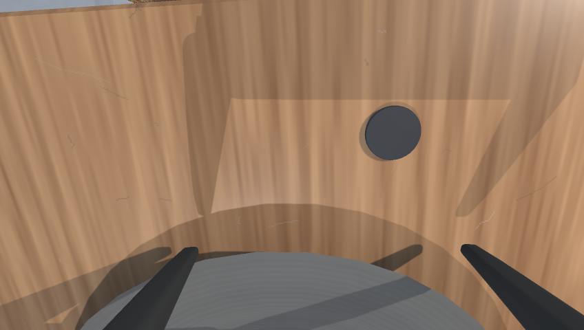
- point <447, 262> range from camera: 0.135 m
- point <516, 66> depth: 0.110 m
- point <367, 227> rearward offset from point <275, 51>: 0.021 m
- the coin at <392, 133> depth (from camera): 0.115 m
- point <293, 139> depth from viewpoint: 0.119 m
